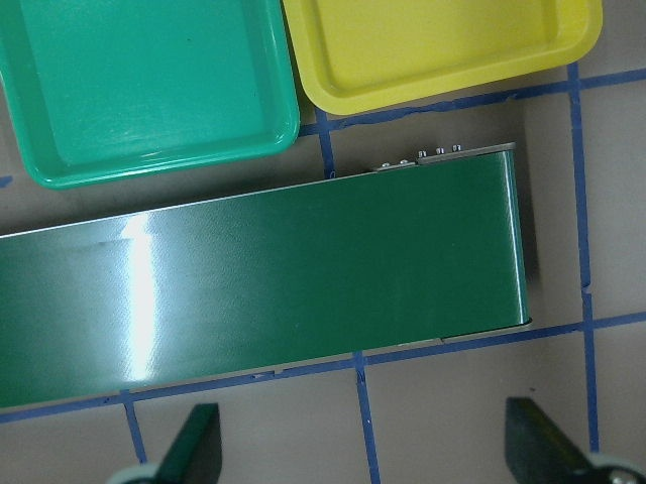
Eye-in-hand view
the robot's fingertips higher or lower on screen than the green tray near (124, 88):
Lower.
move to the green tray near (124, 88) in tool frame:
20 cm to the left, then 17 cm up, then 29 cm forward.
